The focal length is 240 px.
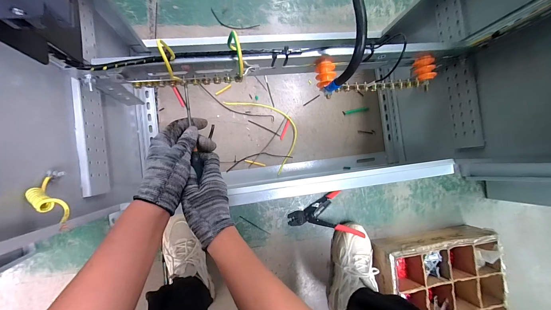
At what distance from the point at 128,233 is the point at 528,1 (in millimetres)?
633

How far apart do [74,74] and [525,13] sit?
66.9 centimetres

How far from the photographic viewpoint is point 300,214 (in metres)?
0.647

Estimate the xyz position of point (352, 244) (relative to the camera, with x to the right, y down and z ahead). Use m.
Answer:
(0.198, 0.230, 0.615)

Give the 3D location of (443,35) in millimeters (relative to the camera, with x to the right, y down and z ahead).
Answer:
(354, -251, 503)

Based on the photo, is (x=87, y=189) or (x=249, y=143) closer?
(x=87, y=189)

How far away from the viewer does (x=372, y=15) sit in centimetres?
72.6

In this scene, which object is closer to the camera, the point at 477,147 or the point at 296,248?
the point at 477,147

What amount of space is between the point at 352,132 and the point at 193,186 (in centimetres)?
50.6

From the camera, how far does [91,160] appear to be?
36.8 cm

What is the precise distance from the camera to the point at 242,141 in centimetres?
64.6

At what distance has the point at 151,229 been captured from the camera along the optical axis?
0.953 ft

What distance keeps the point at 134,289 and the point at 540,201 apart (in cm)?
105.5

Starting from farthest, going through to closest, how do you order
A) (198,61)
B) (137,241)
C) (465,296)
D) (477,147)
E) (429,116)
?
(465,296), (429,116), (477,147), (198,61), (137,241)

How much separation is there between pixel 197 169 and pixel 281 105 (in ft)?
1.203

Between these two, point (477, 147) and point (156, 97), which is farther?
point (156, 97)

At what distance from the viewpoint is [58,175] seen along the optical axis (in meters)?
0.295

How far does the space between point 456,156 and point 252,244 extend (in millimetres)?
522

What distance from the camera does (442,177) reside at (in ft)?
2.414

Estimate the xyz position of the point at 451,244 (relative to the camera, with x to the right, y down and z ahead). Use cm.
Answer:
(45.4, 23.2, 61.6)

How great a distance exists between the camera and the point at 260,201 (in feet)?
2.135

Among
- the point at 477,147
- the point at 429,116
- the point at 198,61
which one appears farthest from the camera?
the point at 429,116

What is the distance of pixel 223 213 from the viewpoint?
1.099 ft
